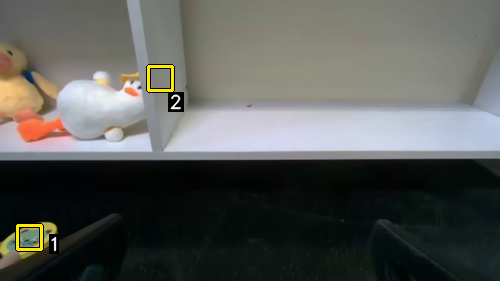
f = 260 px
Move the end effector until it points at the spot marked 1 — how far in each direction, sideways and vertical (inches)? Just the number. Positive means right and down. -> [-9.7, 6.0]
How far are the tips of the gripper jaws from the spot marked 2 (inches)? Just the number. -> 10.5
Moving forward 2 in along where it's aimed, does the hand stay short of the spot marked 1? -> Yes.
